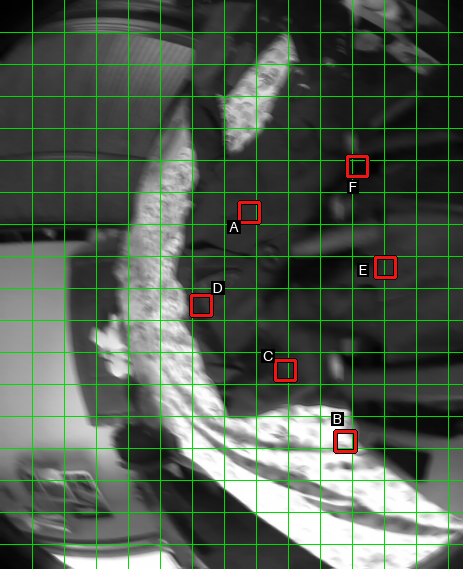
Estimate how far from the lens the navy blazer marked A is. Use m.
0.378 m
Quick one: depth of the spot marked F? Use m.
0.068 m
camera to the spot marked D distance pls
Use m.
0.537 m
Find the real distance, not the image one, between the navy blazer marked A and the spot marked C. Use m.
0.272 m
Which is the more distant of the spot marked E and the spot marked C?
The spot marked C
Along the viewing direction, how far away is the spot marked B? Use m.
0.232 m
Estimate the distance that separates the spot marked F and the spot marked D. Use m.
0.499 m
